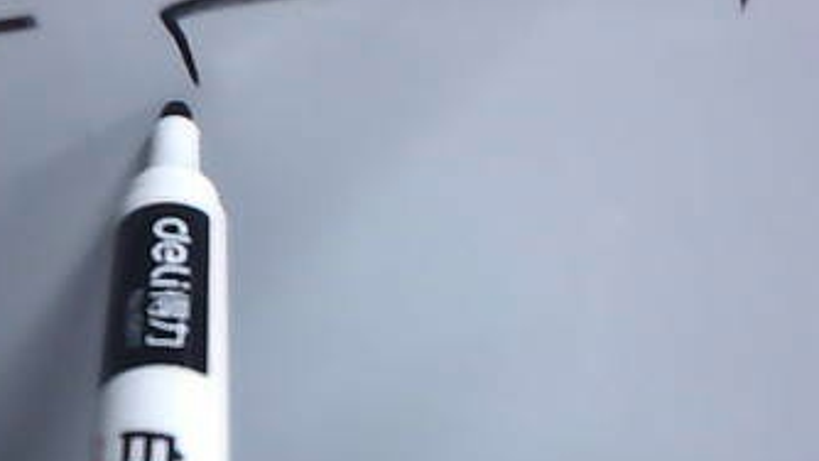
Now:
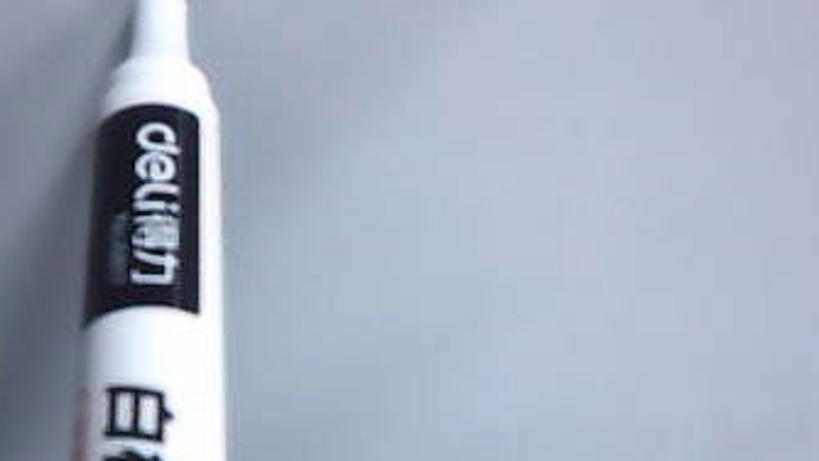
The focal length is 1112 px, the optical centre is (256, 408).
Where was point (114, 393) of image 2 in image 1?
moved
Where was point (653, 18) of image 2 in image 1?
[629, 306]
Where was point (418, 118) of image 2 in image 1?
[439, 365]
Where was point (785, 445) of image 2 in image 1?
out of view
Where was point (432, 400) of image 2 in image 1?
out of view
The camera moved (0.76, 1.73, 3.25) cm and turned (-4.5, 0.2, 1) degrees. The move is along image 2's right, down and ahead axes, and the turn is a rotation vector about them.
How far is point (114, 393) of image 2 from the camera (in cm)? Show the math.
Same point in image 1: it moved, so can't triangulate
Depth ≈ 10.7 cm
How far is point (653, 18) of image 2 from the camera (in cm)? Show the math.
Same point in image 1: (629, 306)
Lens distortion: small
Without the rotation = (629, 306) rotated by (4.5, -0.2, -1) degrees = (626, 211)
Shift in y = 211 - 18 = 193 px
Pixels from centre = 211 - 408 = -197 px
Depth = (focal length × move down - pixels from centre × move ahead) / shift = (1112 × 1.73 - (-197) × 3.25) / 193 = (1923.76 - (-640.25)) / 193 = 2564.01 / 193 = 13.3 cm
